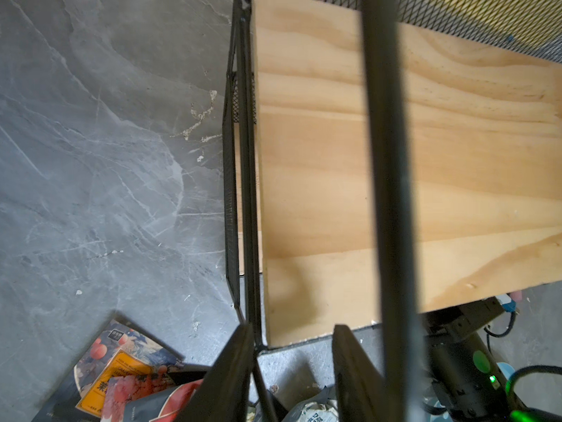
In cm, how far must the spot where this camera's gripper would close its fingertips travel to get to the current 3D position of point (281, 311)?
1.2

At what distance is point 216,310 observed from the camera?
0.26 meters

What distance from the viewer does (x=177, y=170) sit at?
24.8 cm

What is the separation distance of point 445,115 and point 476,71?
0.05 metres

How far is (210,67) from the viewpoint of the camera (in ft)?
0.85

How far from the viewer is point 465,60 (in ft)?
0.48

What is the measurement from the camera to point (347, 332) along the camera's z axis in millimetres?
89

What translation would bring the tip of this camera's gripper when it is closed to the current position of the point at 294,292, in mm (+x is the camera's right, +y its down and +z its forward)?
(3, -14, 12)

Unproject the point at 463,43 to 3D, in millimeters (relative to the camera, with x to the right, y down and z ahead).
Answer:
(122, -105, 150)

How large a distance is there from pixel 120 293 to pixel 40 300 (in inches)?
2.36

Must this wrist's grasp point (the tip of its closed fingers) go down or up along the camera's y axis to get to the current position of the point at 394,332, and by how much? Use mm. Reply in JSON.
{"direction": "up", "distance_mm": 23}

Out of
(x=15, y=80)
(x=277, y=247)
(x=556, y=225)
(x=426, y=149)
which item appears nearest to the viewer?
(x=277, y=247)

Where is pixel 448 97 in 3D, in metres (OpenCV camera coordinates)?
(0.104, -0.066, 0.141)

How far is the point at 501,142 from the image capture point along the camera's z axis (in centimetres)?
15.2

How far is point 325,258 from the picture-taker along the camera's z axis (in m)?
0.11

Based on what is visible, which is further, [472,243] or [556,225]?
[556,225]

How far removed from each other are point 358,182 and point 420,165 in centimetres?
4.3

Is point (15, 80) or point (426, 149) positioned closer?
point (426, 149)

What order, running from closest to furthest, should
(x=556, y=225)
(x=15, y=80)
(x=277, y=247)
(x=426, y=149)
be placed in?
1. (x=277, y=247)
2. (x=426, y=149)
3. (x=556, y=225)
4. (x=15, y=80)

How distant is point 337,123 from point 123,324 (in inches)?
10.02

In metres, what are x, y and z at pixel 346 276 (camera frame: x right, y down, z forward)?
(0.033, 0.030, 0.115)

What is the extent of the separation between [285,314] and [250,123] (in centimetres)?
8.3

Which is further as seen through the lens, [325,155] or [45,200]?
[45,200]

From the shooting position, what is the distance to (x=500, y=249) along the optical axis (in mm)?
145

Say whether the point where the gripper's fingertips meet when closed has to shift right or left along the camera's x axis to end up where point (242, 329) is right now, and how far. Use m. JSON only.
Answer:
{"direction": "left", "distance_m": 0.018}

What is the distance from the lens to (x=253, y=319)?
103 millimetres

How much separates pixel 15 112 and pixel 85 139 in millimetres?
53
